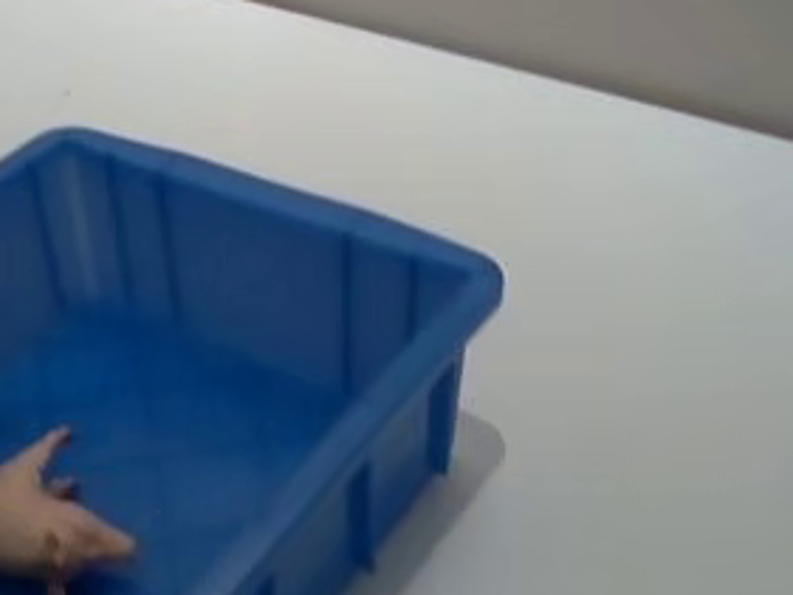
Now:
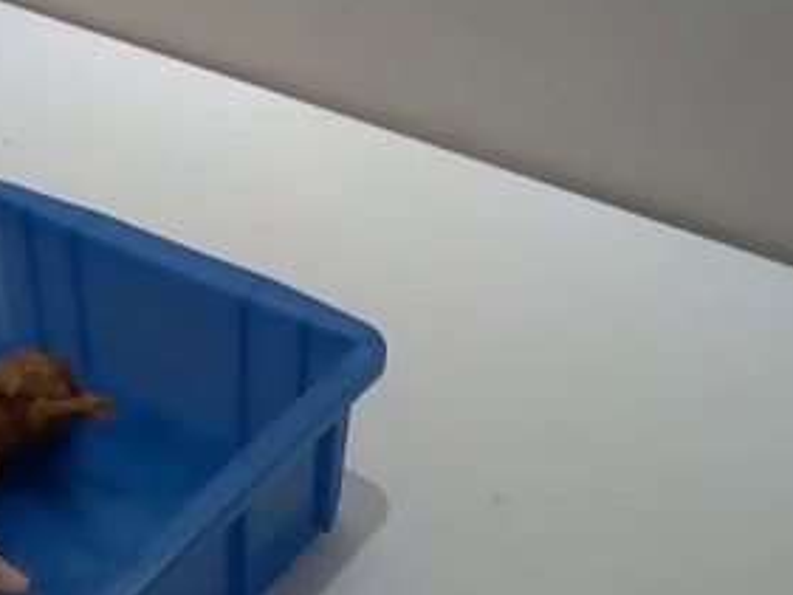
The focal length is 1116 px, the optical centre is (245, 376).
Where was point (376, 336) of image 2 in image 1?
[492, 267]
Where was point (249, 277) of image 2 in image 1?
[349, 213]
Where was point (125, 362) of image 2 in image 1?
[218, 310]
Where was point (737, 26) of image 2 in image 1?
out of view
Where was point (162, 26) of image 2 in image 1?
out of view
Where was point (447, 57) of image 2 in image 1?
out of view
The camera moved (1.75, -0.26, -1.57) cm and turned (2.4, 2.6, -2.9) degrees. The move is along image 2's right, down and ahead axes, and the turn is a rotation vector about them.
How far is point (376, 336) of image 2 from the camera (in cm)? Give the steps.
Same point in image 1: (492, 267)
Lens distortion: small
Without the rotation = (492, 267) rotated by (-2.4, -2.6, 2.9) degrees = (443, 326)
Disparity in x = 443 - 376 = 67 px
Pixels from centre = 443 - 245 = 198 px
Depth = (focal length * move right - pixels from centre * move ahead) / disparity = (1116 * 1.75 - 198 * (-1.57)) / 67 = (1953 - (-310.86)) / 67 = 2263.86 / 67 = 33.8 cm
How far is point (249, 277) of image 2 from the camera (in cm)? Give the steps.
Same point in image 1: (349, 213)
Lens distortion: small
Without the rotation = (349, 213) rotated by (-2.4, -2.6, 2.9) degrees = (305, 265)
Disparity in x = 305 - 249 = 56 px
Pixels from centre = 305 - 245 = 60 px
Depth = (focal length * move right - pixels from centre * move ahead) / disparity = (1116 * 1.75 - 60 * (-1.57)) / 56 = (1953 - (-94.2)) / 56 = 2047.2 / 56 = 36.6 cm
